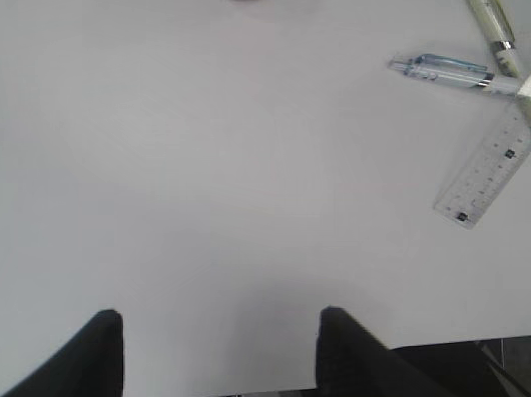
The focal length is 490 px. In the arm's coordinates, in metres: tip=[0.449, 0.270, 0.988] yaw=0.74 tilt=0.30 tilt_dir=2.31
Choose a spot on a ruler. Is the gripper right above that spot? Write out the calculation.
Ruler: pixel (503, 151)
Spot straight below the gripper: (215, 239)
Offset right in the picture ≈ 0.193 m
Offset up in the picture ≈ 0.063 m
Picture right, in the arm's axes = (cos(yaw), sin(yaw)) = (cos(0.74), sin(0.74)) = (0.738, 0.674)
Picture up, in the arm's axes = (-sin(yaw), cos(yaw)) = (-0.674, 0.738)
Move = offset right * picture right + offset up * picture up = 0.193 * (0.738, 0.674) + 0.063 * (-0.674, 0.738) = (0.100, 0.177) m
Target = tip + move = (0.449, 0.270) + (0.100, 0.177) = (0.549, 0.447) m
Length of the move = sqrt(0.100^2 + 0.177^2) = 0.203 m
Lined up (within 0.02 m)? 0.203 >= 0.02, so no
